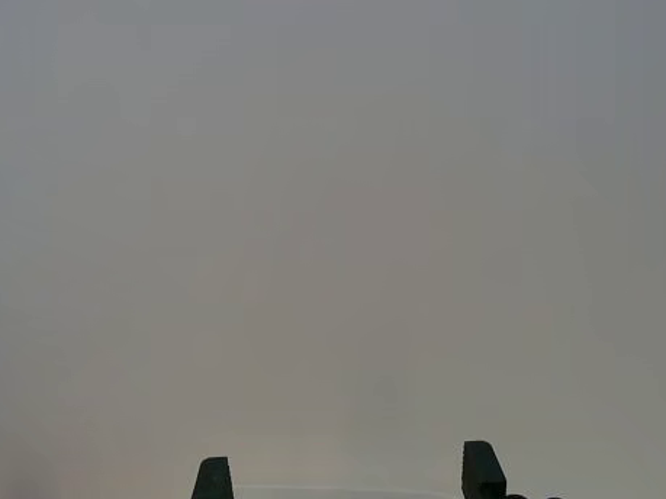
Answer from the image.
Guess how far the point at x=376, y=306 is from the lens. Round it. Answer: approx. 39 centimetres
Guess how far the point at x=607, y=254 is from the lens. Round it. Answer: approx. 37 centimetres
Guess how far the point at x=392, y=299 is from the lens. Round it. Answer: approx. 39 centimetres
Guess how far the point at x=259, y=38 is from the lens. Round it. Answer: approx. 34 centimetres
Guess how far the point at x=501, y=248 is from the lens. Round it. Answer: approx. 37 centimetres
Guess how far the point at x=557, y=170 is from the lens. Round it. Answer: approx. 36 centimetres
